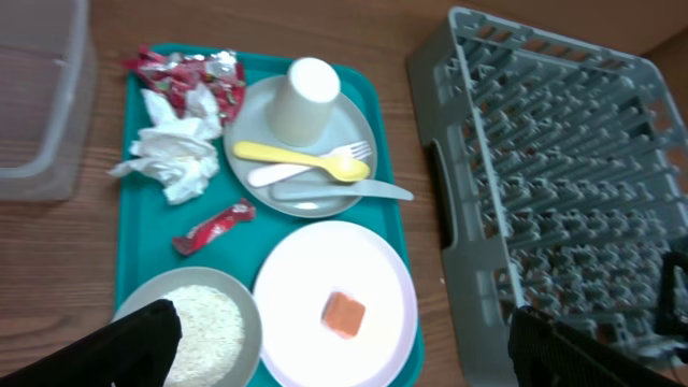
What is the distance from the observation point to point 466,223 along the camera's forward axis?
43.0 cm

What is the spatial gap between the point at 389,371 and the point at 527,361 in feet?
1.043

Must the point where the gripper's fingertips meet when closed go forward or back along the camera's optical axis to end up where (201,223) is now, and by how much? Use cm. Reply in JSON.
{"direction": "forward", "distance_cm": 25.1}

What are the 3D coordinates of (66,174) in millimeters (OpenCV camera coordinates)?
(-240, -17, 298)

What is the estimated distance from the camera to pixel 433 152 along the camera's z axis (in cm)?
50.1

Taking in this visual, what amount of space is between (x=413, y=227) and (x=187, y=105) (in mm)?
306

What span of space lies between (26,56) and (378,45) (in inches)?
17.11

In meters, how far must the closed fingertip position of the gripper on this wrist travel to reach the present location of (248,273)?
0.290

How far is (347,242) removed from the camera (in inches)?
16.12

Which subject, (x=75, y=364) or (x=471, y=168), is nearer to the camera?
(x=75, y=364)

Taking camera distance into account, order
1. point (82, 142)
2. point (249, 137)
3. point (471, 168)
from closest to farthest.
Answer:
point (82, 142), point (249, 137), point (471, 168)

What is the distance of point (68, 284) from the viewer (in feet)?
1.010

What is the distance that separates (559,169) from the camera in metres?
0.574

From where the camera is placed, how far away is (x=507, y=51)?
0.567 metres

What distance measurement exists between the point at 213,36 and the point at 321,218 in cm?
27.1

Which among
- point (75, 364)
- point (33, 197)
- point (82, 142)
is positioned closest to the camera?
point (75, 364)

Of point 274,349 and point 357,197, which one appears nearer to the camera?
point 274,349

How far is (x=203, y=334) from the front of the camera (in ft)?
1.071

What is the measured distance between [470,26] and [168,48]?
41.2cm

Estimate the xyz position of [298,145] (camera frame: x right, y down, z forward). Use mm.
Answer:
(-56, -59, 424)

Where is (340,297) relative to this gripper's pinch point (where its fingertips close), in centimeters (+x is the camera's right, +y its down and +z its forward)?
(-0.4, 7.5, 27.6)

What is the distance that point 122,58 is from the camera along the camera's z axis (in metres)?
0.389

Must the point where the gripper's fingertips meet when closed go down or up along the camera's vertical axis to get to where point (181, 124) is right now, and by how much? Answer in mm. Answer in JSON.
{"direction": "up", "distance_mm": 103}

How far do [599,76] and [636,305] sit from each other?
424 millimetres

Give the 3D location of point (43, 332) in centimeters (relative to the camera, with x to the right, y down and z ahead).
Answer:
(-25.4, 11.7, 29.2)

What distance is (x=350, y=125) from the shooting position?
45.9 centimetres

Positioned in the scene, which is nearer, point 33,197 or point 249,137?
point 33,197
